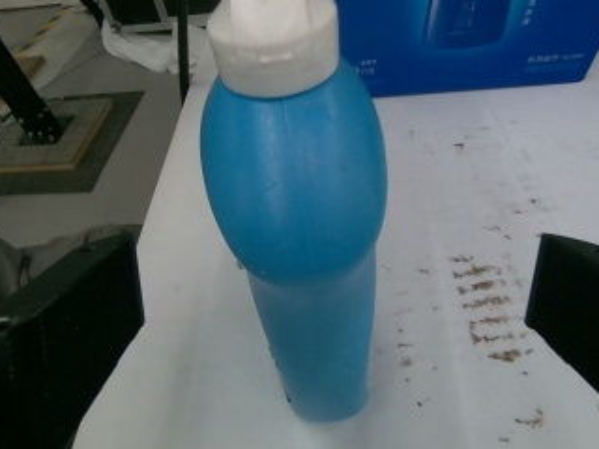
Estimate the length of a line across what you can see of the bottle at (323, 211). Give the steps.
Real size ~ 4.6 cm
Edges: (212, 211), (384, 211)
Size in the image = 384 - 212 = 172 px
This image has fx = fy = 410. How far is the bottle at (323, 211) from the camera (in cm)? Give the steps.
Depth = focal length * real size / size in the image = 410 * 4.6 / 172 = 11.0 cm
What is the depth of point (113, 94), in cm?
172.5
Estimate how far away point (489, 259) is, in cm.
26.4
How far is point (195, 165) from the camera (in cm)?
35.9
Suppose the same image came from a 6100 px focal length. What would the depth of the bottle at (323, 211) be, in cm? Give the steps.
Depth = focal length * real size / size in the image = 6100 * 4.6 / 172 = 163.1 cm
